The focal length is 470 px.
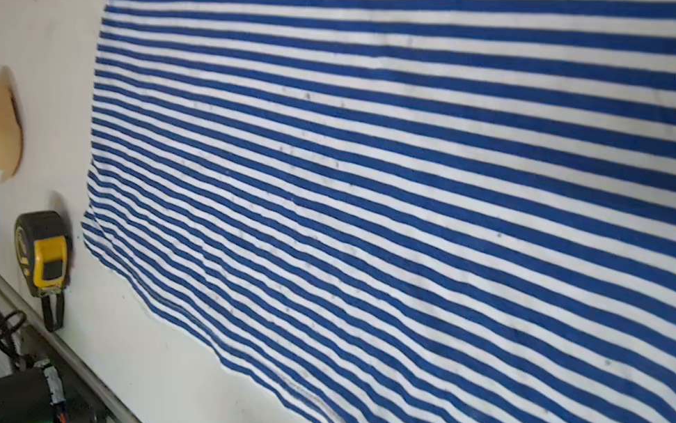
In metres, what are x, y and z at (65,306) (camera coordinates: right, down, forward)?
(-0.285, 0.093, 0.494)

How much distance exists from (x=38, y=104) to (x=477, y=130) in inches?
19.08

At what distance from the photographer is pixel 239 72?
0.263 m

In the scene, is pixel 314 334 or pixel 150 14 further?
pixel 150 14

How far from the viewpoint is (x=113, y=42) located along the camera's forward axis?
36.0 centimetres

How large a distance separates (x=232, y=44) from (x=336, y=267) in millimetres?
132

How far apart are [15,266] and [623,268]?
2.211ft

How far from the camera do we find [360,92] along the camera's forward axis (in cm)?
21.1

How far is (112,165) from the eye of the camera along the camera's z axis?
0.382m

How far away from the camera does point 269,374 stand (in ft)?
0.908

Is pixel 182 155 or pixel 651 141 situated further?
pixel 182 155

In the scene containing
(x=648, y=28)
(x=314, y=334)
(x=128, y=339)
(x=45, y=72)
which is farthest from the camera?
(x=45, y=72)

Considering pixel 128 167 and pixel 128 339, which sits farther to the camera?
pixel 128 339

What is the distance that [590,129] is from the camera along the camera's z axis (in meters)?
0.156

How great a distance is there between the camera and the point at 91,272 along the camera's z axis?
44.1 centimetres

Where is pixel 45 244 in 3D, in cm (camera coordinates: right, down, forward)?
(-27.6, 2.9, 44.7)

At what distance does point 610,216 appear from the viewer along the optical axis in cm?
15.4

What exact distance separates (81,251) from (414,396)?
0.372 meters

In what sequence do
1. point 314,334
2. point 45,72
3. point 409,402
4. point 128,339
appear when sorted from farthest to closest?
point 45,72 → point 128,339 → point 314,334 → point 409,402

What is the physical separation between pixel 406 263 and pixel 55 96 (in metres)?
0.415

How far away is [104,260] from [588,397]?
38.3 centimetres

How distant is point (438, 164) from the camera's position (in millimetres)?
191

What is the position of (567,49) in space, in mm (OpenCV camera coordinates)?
(78, -51, 157)
